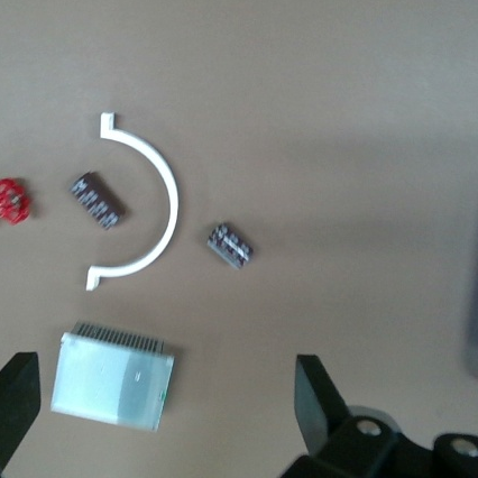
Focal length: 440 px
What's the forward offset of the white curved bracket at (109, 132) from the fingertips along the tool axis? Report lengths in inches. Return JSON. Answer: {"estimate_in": 12.1}
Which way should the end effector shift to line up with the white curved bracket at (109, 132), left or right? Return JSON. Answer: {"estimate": "left"}
